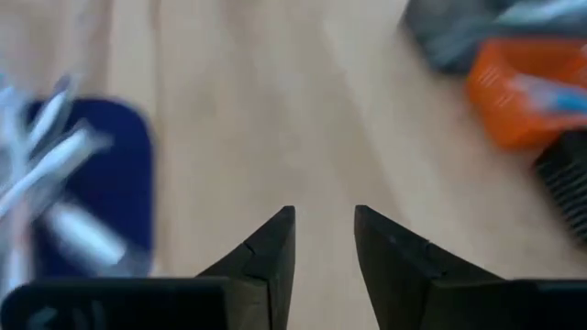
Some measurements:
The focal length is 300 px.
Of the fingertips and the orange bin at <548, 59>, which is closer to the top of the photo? the orange bin at <548, 59>
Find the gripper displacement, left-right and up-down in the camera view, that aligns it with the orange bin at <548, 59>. right by 28.5 centimetres, up by 5.2 centimetres
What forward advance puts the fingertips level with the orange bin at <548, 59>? 27.0 centimetres
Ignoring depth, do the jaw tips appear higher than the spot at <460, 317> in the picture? yes
